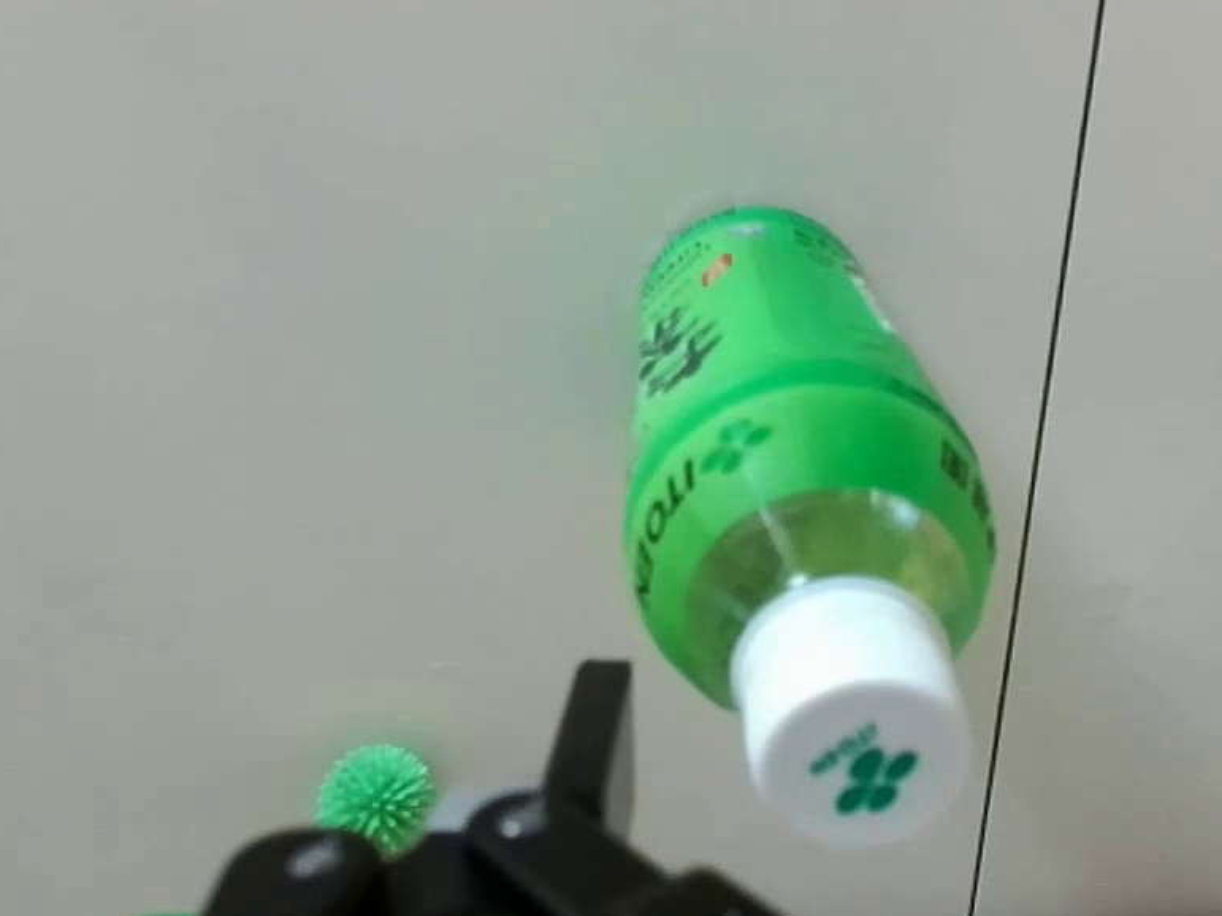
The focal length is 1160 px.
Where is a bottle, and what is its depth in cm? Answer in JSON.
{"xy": [809, 533], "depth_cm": 17.0}
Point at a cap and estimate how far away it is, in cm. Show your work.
Pixel: (850, 707)
Edge pixels: (819, 580), (881, 842)
Apparent size = sqrt((881 - 819)**2 + (842 - 580)**2) = 269 px
True size ~ 3.7 cm
Distance = focal length * true size / apparent size = 1160 * 3.7 / 269 = 16.0 cm
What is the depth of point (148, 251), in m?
0.321
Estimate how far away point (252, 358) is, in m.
0.335
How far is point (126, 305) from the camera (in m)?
0.327
